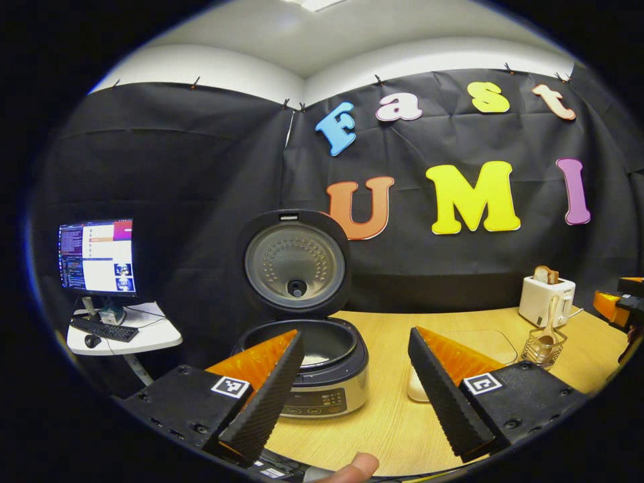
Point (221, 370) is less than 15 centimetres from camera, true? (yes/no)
Yes
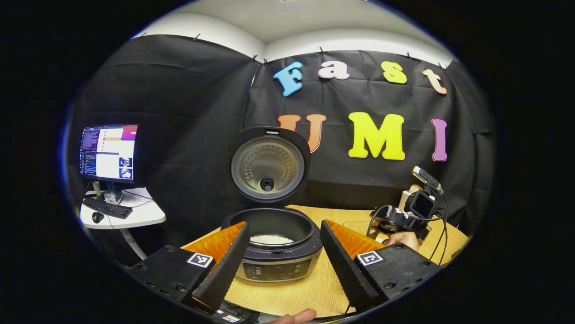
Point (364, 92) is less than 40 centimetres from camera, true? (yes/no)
No
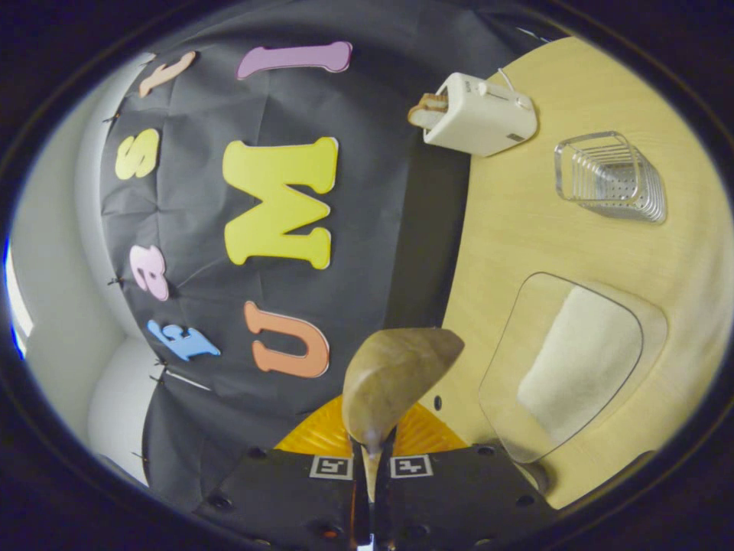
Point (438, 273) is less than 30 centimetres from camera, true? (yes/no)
No
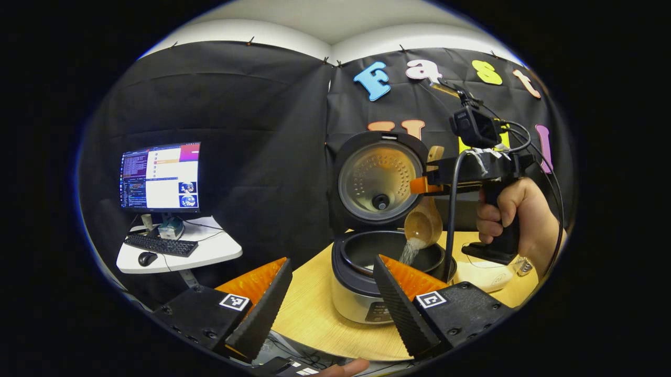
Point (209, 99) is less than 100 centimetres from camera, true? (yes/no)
Yes
